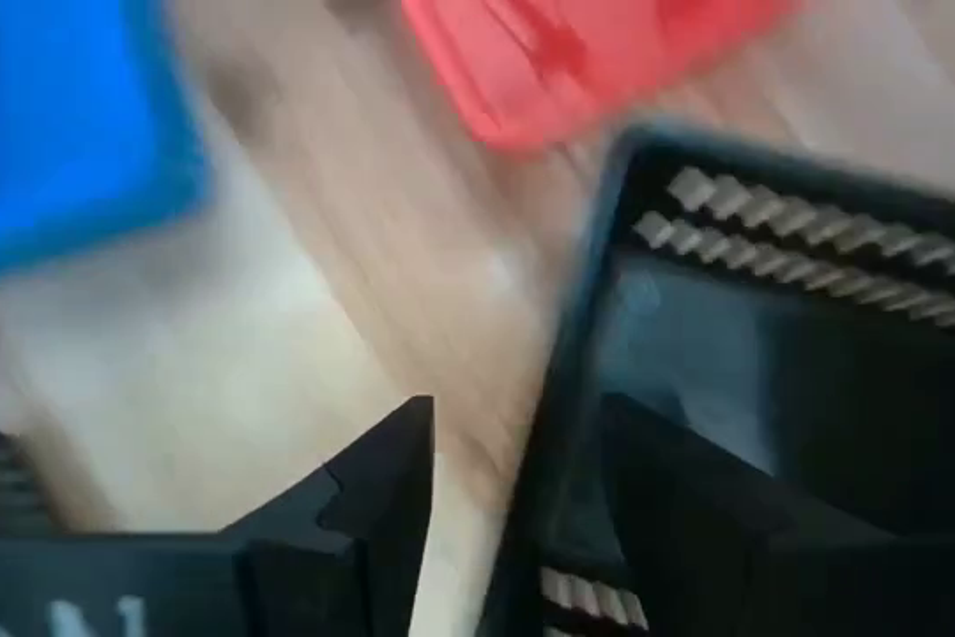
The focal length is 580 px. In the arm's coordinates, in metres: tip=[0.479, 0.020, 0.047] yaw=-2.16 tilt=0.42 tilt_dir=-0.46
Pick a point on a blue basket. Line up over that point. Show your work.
Blue basket: pixel (46, 153)
Where the gripper would land: (509, 400)
Gap right in the image ≈ -0.126 m
Gap up in the image ≈ 0.066 m
Image right, in the arm's axes = (cos(yaw), sin(yaw)) = (cos(-2.16), sin(-2.16)) = (-0.556, -0.831)
Image up, in the arm's axes = (-sin(yaw), cos(yaw)) = (0.831, -0.556)
Move = gap right × image right + gap up × image up = -0.126 × (-0.556, -0.831) + 0.066 × (0.831, -0.556) = (0.125, 0.068) m
Target = tip + move = (0.479, 0.020) + (0.125, 0.068) = (0.604, 0.088) m
Length of the move = √(0.125² + 0.068²) = 0.142 m
Already lined up (within 0.02 m)? 0.142 ≥ 0.02, so no
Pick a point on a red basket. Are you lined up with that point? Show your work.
Red basket: pixel (547, 62)
Where the gripper would land: (509, 400)
Gap right in the image ≈ 0.010 m
Gap up in the image ≈ 0.092 m
Image right, in the arm's axes = (cos(yaw), sin(yaw)) = (cos(-2.16), sin(-2.16)) = (-0.556, -0.831)
Image up, in the arm's axes = (-sin(yaw), cos(yaw)) = (0.831, -0.556)
Move = gap right × image right + gap up × image up = 0.010 × (-0.556, -0.831) + 0.092 × (0.831, -0.556) = (0.071, -0.059) m
Target = tip + move = (0.479, 0.020) + (0.071, -0.059) = (0.550, -0.039) m
Length of the move = √(0.071² + (-0.059)²) = 0.092 m
Lined up (within 0.02 m)? 0.092 ≥ 0.02, so no
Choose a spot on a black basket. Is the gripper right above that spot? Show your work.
Black basket: pixel (794, 312)
Where the gripper would land: (509, 400)
Gap right in the image ≈ 0.071 m
Gap up in the image ≈ 0.023 m
Image right, in the arm's axes = (cos(yaw), sin(yaw)) = (cos(-2.16), sin(-2.16)) = (-0.556, -0.831)
Image up, in the arm's axes = (-sin(yaw), cos(yaw)) = (0.831, -0.556)
Move = gap right × image right + gap up × image up = 0.071 × (-0.556, -0.831) + 0.023 × (0.831, -0.556) = (-0.020, -0.072) m
Target = tip + move = (0.479, 0.020) + (-0.020, -0.072) = (0.459, -0.052) m
Length of the move = √((-0.020)² + (-0.072)²) = 0.075 m
Lined up (within 0.02 m)? 0.075 ≥ 0.02, so no
